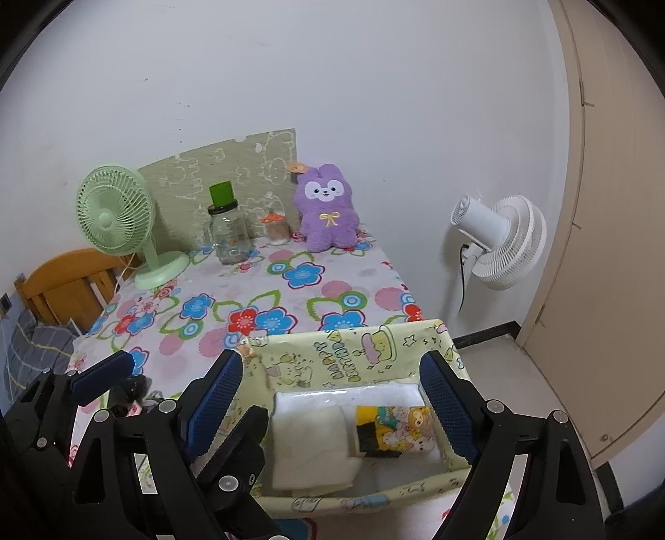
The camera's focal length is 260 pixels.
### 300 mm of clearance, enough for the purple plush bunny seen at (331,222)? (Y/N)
Y.

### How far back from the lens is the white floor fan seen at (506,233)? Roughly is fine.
About 554 mm.

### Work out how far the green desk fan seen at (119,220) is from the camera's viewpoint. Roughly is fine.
About 378 mm.

